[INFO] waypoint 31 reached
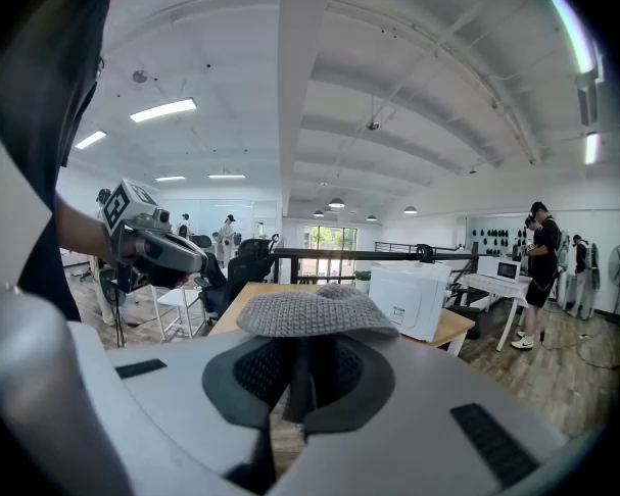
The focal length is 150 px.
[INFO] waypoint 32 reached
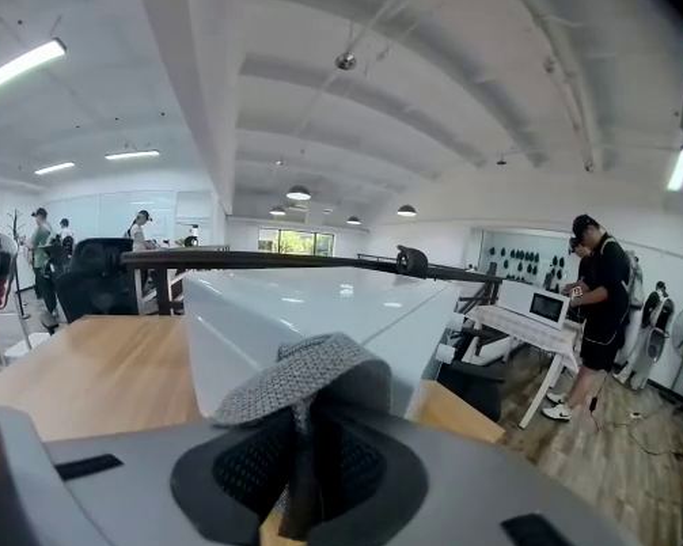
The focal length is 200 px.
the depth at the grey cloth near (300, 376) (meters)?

The z-distance from the camera to the grey cloth near (300, 376) is 0.08 meters.

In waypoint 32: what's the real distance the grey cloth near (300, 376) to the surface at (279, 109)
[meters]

The segment joining the grey cloth near (300, 376) and the surface at (279, 109) has a length of 4.60 meters.

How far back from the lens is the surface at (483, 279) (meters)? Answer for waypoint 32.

The z-distance from the camera to the surface at (483, 279) is 1.77 meters.

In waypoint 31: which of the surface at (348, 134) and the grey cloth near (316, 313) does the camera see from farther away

Of the surface at (348, 134) and the grey cloth near (316, 313), the camera is farther from the surface at (348, 134).

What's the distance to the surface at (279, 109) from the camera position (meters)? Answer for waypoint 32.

The depth of the surface at (279, 109) is 3.29 meters.

